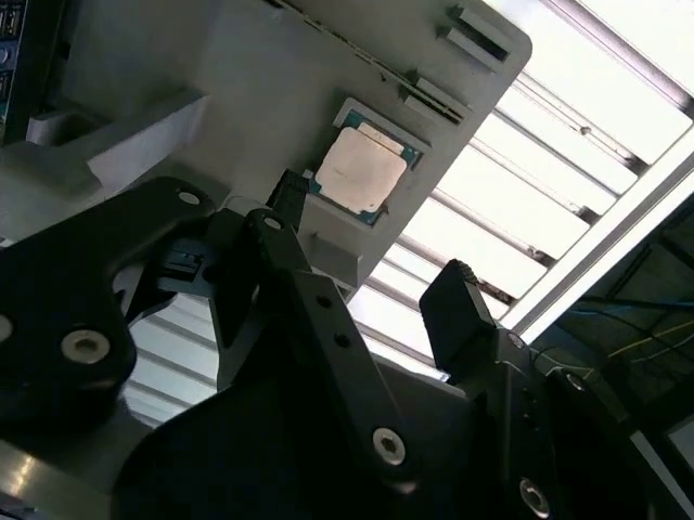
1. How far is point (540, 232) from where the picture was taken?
11.2 inches
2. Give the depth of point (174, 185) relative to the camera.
4.3 inches
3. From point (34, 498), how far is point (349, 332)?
2.1 inches
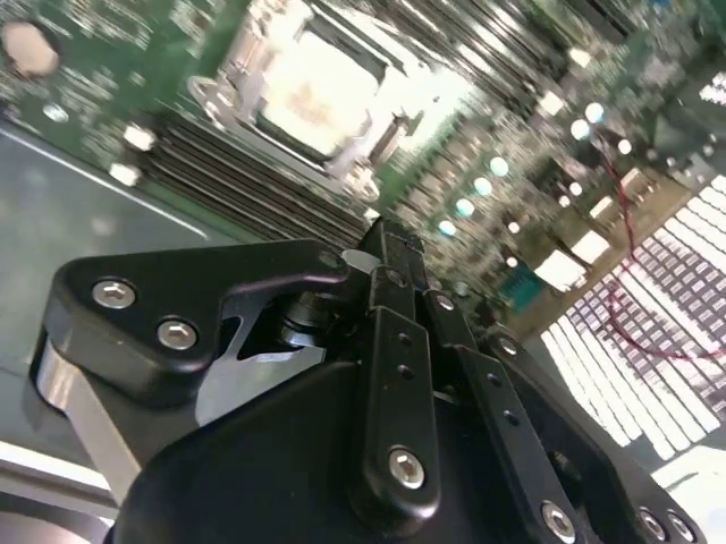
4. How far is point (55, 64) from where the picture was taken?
7.8 inches
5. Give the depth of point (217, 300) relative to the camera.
3.3 inches
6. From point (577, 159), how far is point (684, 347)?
4.1 inches
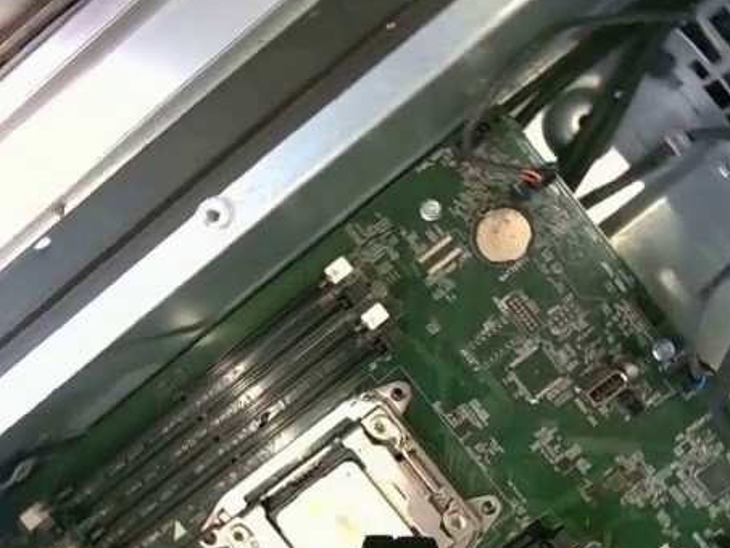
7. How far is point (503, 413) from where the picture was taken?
9.5 inches
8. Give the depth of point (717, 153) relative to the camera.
9.8 inches
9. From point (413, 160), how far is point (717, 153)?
4.7 inches
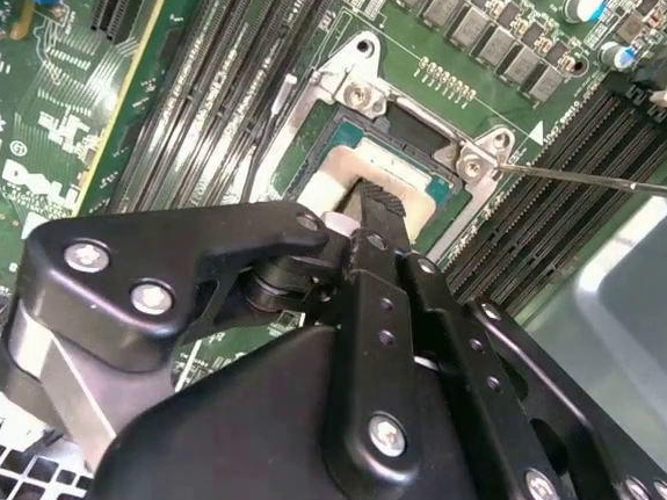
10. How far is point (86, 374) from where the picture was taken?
2.6 inches
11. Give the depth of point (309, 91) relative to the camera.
5.8 inches
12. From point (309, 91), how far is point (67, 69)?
3.0 inches
